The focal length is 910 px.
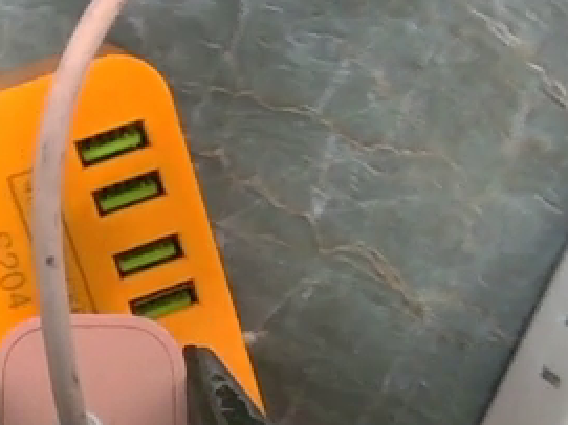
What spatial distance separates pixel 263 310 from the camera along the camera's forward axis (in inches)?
8.15

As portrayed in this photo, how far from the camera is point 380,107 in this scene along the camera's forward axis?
20.4cm

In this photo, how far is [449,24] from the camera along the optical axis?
8.03 inches

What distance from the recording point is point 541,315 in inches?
8.78

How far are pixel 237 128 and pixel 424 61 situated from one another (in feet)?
0.140

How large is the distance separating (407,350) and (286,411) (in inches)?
1.26

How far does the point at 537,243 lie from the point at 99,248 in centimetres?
11.3

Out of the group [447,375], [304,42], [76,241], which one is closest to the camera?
[76,241]

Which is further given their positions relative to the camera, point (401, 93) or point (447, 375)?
point (447, 375)

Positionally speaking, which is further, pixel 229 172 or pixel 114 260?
pixel 229 172

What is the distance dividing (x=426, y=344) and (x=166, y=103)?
100mm

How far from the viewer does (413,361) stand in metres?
0.223

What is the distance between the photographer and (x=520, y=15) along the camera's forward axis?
20.9 centimetres

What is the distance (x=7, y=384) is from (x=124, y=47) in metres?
0.084

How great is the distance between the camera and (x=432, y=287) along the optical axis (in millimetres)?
219

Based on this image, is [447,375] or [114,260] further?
[447,375]

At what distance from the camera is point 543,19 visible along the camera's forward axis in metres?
0.210

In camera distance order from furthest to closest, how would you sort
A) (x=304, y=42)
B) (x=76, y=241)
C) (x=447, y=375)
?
(x=447, y=375) > (x=304, y=42) > (x=76, y=241)

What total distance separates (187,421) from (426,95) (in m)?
0.108

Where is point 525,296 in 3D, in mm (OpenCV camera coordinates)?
(55, 20, 227)

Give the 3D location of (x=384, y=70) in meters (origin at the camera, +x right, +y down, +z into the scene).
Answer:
(0.020, -0.030, 0.202)

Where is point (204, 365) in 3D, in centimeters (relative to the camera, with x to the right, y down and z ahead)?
(-1.2, 2.2, 13.2)

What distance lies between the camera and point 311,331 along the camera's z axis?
0.697ft
